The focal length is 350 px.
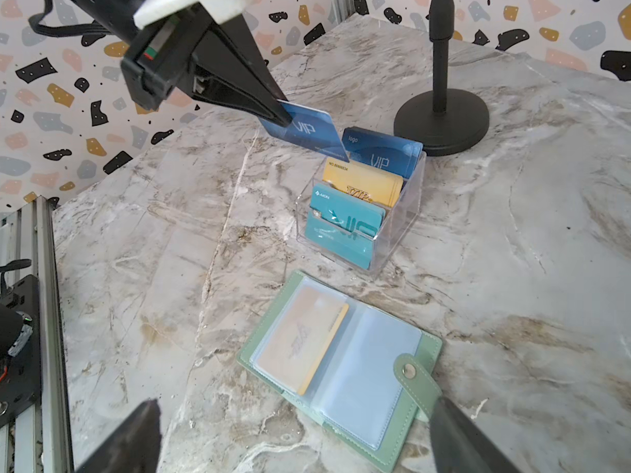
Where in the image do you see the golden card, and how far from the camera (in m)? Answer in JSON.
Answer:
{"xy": [301, 337], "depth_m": 0.323}

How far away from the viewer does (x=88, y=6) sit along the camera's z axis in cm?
19.7

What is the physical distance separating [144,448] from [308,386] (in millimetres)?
226

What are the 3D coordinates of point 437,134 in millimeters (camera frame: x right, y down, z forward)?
(147, -117, 425)

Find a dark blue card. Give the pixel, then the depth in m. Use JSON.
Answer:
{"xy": [309, 131], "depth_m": 0.255}

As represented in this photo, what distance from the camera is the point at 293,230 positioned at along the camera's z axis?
0.42m

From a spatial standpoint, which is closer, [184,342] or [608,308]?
[608,308]

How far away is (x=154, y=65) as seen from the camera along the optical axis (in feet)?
0.62

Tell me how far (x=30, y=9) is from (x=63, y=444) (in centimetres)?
57.3

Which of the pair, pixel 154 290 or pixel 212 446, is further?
pixel 154 290

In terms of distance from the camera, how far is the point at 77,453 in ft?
1.06

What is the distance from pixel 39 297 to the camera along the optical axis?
1.490ft

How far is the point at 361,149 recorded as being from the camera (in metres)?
0.38

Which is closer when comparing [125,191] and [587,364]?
[587,364]

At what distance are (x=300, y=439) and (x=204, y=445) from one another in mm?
85

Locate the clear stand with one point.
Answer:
[397,230]

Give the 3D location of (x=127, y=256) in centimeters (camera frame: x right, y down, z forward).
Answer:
(-26.1, 2.6, 46.5)

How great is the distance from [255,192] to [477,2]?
437 mm

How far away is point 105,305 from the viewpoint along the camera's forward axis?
1.387ft

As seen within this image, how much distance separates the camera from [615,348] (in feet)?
0.89

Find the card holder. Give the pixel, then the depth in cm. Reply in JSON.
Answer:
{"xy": [418, 384], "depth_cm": 26.3}
